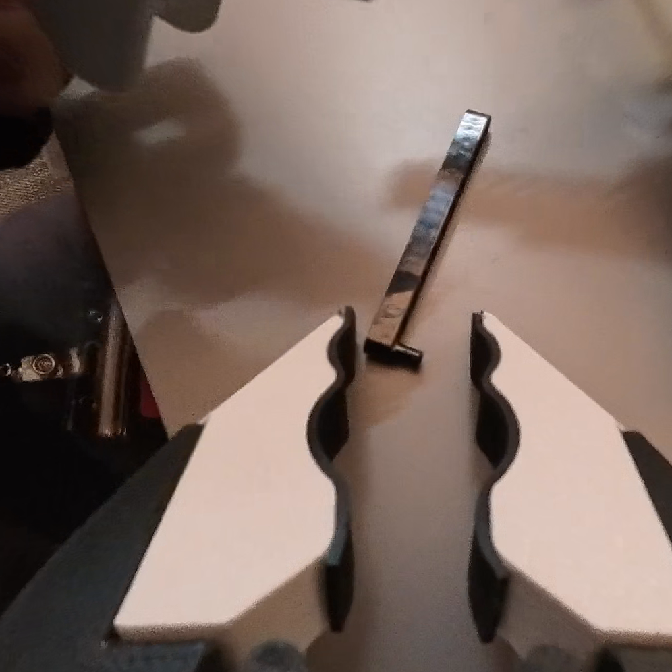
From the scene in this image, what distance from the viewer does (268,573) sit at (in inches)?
2.72

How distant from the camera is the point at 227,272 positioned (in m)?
0.18

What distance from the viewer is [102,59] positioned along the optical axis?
0.442 ft

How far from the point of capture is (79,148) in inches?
8.10

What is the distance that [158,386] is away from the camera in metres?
0.17

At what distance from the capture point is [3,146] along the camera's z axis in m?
0.19

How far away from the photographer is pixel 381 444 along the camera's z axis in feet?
0.49

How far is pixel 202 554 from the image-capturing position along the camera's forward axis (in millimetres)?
73
